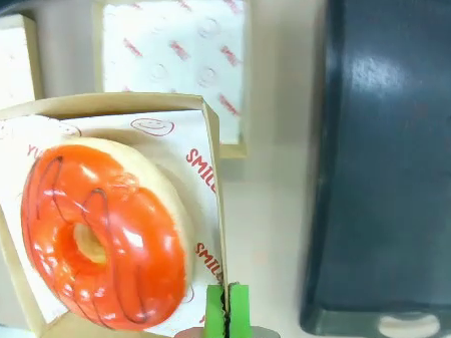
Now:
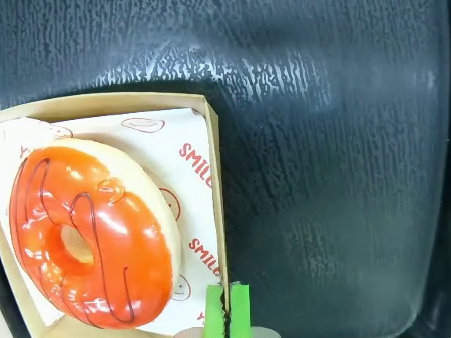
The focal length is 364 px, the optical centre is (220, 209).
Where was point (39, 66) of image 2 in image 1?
[374, 167]
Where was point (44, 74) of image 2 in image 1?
[376, 172]
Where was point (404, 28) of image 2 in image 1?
out of view
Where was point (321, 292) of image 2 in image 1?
out of view
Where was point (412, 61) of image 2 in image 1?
out of view
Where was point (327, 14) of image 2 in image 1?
out of view
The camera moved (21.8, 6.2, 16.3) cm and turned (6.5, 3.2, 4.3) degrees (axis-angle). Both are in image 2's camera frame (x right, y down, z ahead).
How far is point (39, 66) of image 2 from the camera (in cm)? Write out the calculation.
In image 1: (374, 167)
Lens distortion: too large to triangulate
Estimated depth: about 16.3 cm
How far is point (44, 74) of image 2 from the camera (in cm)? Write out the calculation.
In image 1: (376, 172)
Lens distortion: too large to triangulate
Estimated depth: about 16.5 cm
